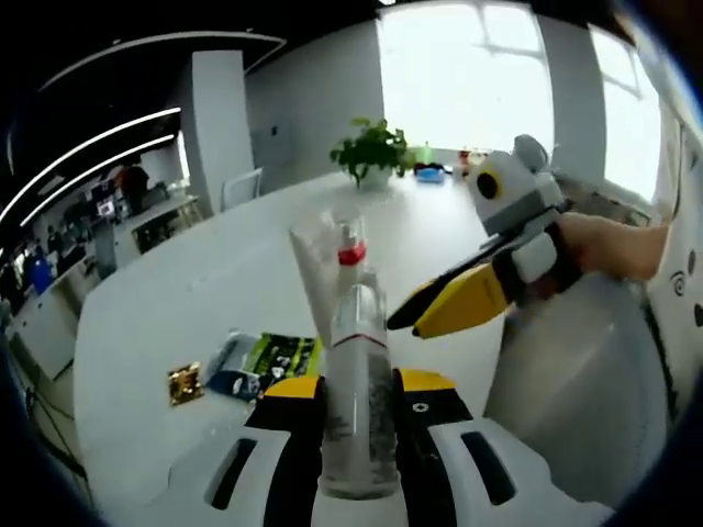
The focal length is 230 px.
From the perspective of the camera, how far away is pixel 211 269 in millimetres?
523

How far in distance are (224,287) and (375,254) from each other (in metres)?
0.343

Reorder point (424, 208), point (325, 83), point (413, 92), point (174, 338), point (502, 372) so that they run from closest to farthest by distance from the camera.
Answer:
1. point (502, 372)
2. point (174, 338)
3. point (424, 208)
4. point (413, 92)
5. point (325, 83)

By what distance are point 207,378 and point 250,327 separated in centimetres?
11.5

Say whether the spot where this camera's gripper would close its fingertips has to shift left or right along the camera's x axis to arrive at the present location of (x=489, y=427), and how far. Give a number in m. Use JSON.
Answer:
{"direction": "right", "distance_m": 0.045}

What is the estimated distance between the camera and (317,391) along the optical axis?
91mm

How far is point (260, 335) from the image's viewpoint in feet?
1.064

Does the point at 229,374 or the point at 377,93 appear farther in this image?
the point at 377,93

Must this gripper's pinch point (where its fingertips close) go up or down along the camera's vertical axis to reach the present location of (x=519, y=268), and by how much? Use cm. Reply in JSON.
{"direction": "up", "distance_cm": 4.7}

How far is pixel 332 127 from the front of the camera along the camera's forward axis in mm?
2523

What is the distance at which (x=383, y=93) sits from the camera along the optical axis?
2026mm

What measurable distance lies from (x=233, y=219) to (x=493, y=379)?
102.9 centimetres

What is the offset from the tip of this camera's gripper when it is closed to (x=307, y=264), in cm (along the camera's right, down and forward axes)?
(-4.1, -4.9, 7.7)

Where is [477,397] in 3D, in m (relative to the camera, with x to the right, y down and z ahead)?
(0.138, 0.155, 0.208)

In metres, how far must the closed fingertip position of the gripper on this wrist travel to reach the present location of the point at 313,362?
0.182

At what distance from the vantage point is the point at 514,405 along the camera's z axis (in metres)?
0.185

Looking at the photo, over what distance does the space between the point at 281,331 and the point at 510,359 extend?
1.088 ft

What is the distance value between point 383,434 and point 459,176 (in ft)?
4.602

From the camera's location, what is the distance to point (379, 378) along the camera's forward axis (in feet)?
0.323

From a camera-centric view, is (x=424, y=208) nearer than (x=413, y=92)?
Yes

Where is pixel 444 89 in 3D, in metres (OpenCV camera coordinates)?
(0.863, -1.708, 1.706)

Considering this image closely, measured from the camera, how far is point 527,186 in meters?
0.133

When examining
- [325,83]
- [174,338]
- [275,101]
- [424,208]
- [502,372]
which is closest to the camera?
[502,372]

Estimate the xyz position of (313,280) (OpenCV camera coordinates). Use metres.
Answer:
(-0.040, 0.016, 0.212)

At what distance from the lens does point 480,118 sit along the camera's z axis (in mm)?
1680

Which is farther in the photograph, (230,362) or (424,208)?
(424,208)

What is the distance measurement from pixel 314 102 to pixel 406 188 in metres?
2.309
